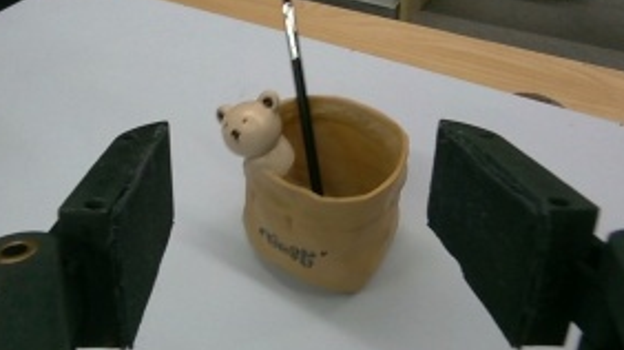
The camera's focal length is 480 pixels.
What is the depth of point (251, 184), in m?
0.232
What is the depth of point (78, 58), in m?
0.460
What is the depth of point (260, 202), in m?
0.232
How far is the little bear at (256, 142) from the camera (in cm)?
21.9
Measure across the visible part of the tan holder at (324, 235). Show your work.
Real span ≈ 9.2 cm
Edges: (289, 270), (368, 107)
Span in pixels = √((368 - 289)² + (270 - 107)²) = 181 px
